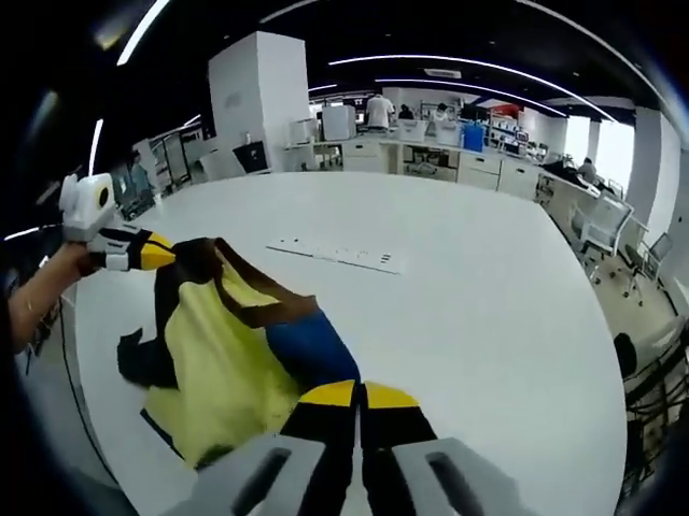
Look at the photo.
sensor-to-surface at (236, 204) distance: 728mm.
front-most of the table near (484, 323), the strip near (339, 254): The table.
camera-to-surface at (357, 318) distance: 307mm.
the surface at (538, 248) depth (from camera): 414mm.
